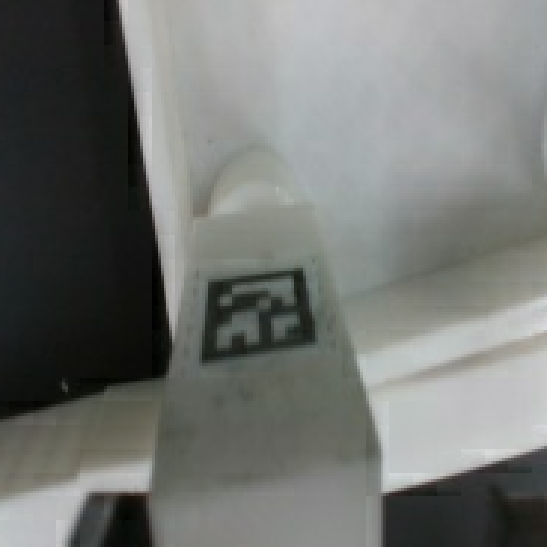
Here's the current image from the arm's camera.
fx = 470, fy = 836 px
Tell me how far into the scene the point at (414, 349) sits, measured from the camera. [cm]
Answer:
About 14.1 cm.
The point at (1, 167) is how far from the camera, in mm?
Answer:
About 152 mm.
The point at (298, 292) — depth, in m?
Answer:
About 0.092 m.
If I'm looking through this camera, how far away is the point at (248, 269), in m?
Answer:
About 0.100 m.
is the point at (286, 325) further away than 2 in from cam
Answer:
Yep.
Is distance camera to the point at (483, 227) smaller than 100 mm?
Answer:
Nope.
